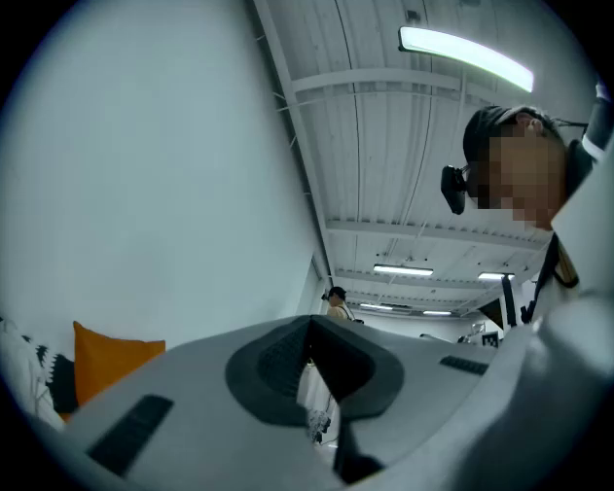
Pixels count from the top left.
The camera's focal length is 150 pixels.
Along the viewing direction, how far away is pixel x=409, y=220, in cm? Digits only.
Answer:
177.4
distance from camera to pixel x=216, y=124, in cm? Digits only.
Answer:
55.8
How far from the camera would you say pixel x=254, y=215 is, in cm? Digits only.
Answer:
96.7
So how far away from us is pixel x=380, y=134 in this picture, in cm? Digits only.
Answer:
110.3
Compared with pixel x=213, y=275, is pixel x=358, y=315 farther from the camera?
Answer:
Yes
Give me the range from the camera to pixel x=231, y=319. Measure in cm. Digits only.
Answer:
81.2
